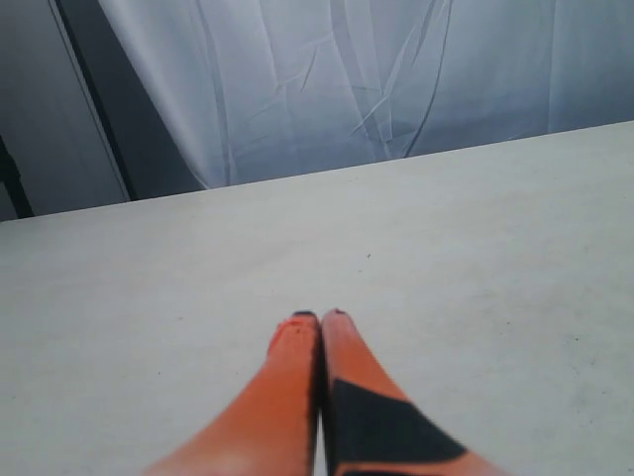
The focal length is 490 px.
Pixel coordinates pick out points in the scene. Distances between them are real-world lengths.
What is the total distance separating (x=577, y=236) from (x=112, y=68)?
0.86 metres

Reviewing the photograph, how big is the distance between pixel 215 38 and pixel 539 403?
588mm

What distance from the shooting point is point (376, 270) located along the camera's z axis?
465 millimetres

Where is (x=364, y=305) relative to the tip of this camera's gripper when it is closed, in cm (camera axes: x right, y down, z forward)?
(4.0, 4.6, 30.3)

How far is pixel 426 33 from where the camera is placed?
0.70 meters

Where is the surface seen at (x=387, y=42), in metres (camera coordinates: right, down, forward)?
(0.104, -0.251, 0.707)

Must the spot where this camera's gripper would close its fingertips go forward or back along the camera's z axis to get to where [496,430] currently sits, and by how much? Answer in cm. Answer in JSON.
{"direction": "forward", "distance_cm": 18.4}

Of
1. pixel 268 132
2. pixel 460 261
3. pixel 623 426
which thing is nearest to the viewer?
pixel 623 426

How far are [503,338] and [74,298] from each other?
40.2 centimetres

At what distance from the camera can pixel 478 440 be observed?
29.9 cm

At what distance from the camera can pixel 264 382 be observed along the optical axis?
0.274 ft

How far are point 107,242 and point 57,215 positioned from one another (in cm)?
13.9

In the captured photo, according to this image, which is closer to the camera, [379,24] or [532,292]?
[532,292]

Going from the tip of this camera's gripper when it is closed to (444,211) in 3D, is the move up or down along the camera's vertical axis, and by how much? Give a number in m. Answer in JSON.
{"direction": "up", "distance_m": 0.037}

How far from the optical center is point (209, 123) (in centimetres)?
72.6

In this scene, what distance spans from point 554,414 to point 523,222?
0.780ft

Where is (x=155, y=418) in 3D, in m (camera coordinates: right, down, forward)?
(-0.113, 0.142, 0.346)

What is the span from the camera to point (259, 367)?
14.80 inches

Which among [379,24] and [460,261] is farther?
[379,24]

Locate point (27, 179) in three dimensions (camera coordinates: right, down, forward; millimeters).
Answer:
(-595, -75, 1017)

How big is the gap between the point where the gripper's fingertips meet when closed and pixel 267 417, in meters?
0.05

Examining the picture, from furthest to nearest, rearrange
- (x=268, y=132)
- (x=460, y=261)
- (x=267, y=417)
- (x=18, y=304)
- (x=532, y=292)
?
(x=268, y=132) > (x=18, y=304) > (x=460, y=261) > (x=532, y=292) > (x=267, y=417)

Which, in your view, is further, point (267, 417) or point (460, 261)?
point (460, 261)

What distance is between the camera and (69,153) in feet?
3.33

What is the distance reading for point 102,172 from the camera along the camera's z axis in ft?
3.45

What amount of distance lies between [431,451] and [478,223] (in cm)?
47.8

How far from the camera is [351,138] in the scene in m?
0.77
